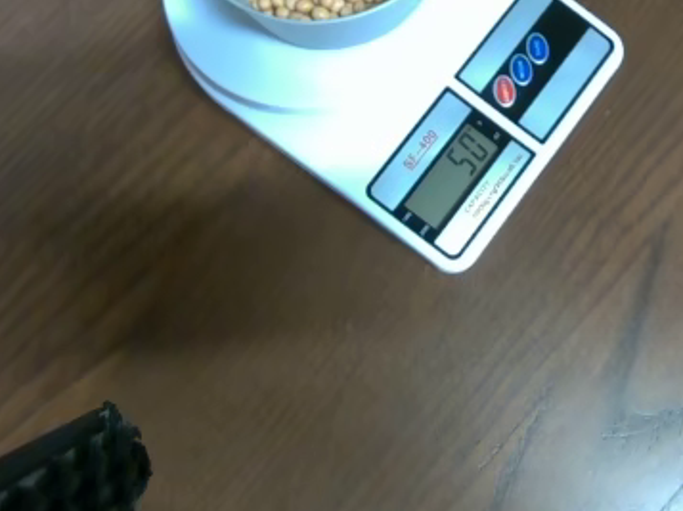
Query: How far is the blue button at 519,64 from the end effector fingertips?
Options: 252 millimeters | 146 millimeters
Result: 252 millimeters
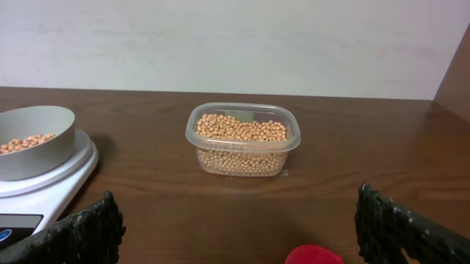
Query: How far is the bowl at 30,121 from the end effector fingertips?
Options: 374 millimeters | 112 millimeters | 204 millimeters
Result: 374 millimeters
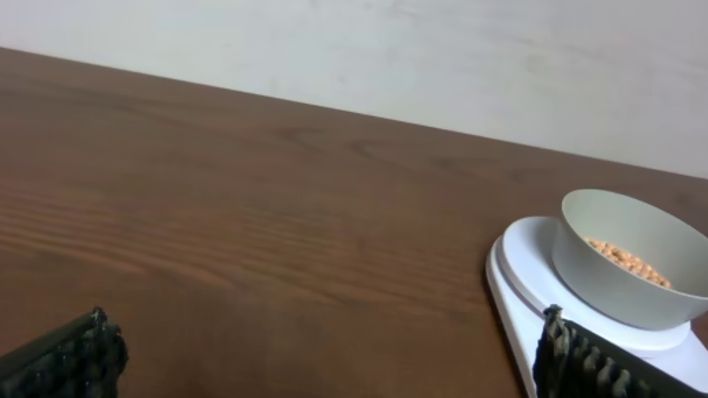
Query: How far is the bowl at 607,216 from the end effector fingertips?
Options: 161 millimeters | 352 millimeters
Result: 352 millimeters
